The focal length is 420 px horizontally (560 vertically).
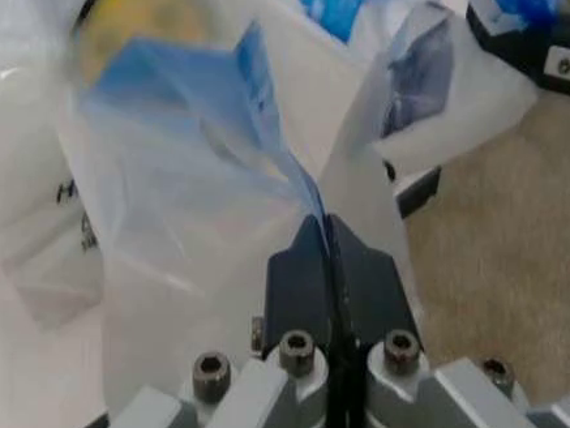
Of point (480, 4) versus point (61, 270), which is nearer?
point (480, 4)

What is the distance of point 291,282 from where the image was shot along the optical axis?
0.356 feet

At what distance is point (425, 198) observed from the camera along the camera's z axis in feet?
2.745

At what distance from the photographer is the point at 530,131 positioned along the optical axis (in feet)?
3.144

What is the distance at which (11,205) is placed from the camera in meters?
0.347

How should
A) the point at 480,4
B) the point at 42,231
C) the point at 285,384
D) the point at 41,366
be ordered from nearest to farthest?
the point at 285,384
the point at 480,4
the point at 42,231
the point at 41,366

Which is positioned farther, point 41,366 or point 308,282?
point 41,366

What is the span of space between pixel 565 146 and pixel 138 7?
92.4 centimetres

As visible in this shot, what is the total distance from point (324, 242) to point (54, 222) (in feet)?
1.086

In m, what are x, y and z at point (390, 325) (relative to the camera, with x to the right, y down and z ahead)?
(0.024, 0.019, 0.094)

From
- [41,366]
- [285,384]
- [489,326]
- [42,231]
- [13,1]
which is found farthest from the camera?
[489,326]

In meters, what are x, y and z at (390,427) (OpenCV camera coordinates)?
(0.022, 0.033, 0.085)

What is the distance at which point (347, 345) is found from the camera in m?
0.093

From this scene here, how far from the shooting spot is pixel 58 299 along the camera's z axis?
0.413 meters

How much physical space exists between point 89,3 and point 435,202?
69.2 centimetres

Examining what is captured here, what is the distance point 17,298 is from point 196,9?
275mm

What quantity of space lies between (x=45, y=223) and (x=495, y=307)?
663mm

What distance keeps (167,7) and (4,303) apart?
0.879 ft

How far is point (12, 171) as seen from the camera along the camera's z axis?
33.6cm

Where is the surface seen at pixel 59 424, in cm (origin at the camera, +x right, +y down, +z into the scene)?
(-28.5, 19.9, 52.3)

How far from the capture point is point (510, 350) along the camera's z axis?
657 millimetres

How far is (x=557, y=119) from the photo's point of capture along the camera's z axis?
97.4 centimetres

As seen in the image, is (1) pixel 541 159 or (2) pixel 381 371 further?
(1) pixel 541 159
